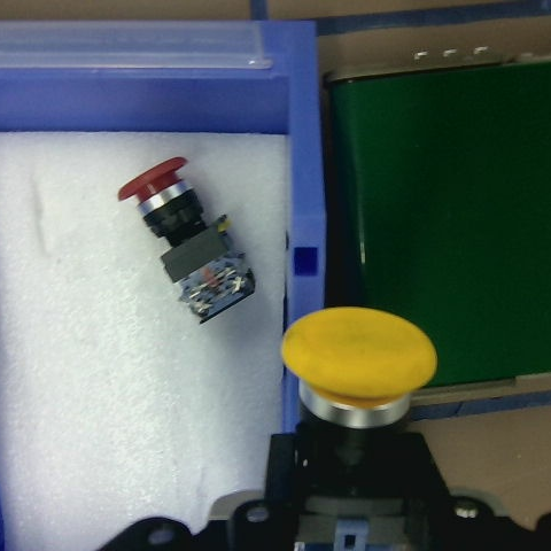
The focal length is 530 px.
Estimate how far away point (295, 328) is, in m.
0.135
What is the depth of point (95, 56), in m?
0.242
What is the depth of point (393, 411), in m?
0.126
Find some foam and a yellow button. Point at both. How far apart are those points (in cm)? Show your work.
Foam: pixel (131, 412), depth ≈ 29.4 cm
Yellow button: pixel (358, 355), depth ≈ 12.5 cm
Difference in the image plane ≈ 12.2 cm
Depth difference = 29.4 - 12.5 = 16.9 cm
Distance = √(difference in the image plane² + depth difference²) = √(12.2² + 16.9²) = 20.8 cm
